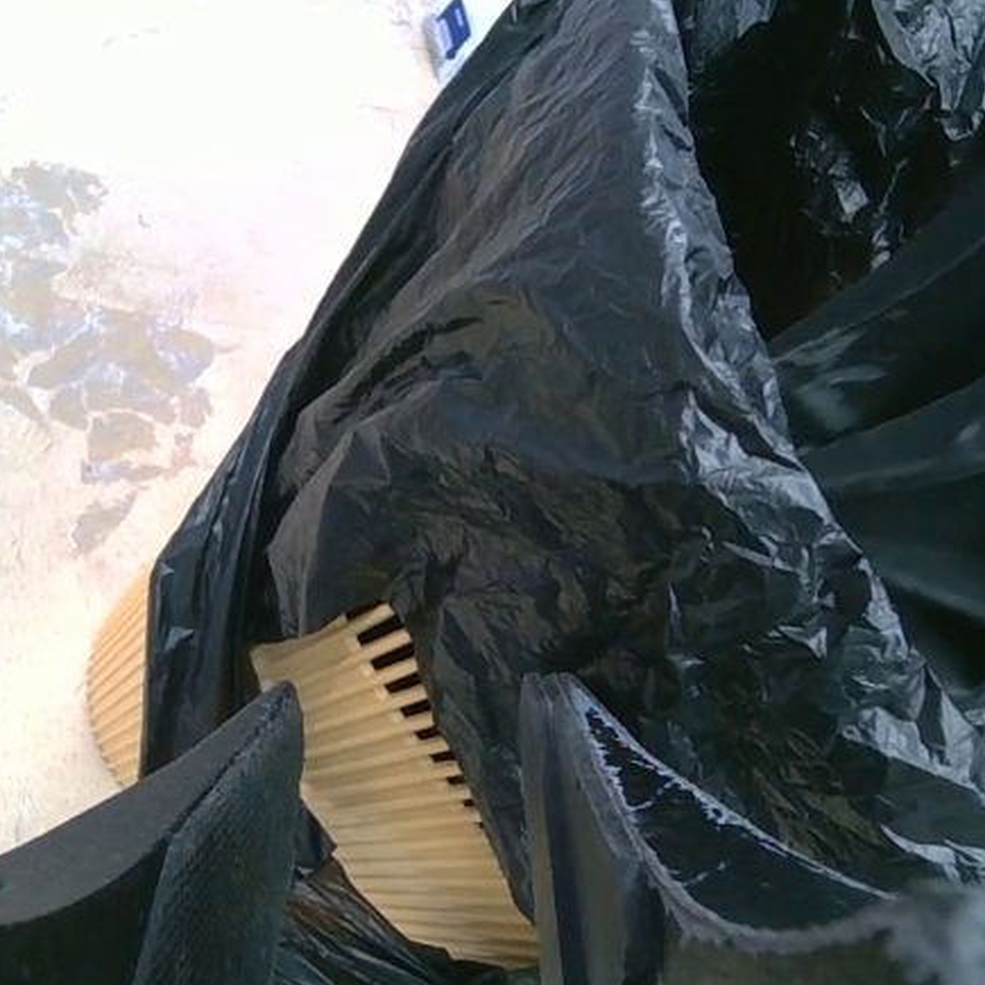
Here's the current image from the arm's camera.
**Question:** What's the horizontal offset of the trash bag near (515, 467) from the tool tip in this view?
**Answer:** 1.3 centimeters to the right

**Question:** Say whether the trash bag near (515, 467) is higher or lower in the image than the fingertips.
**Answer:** higher

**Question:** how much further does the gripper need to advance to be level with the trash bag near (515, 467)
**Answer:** 1.0 centimeters

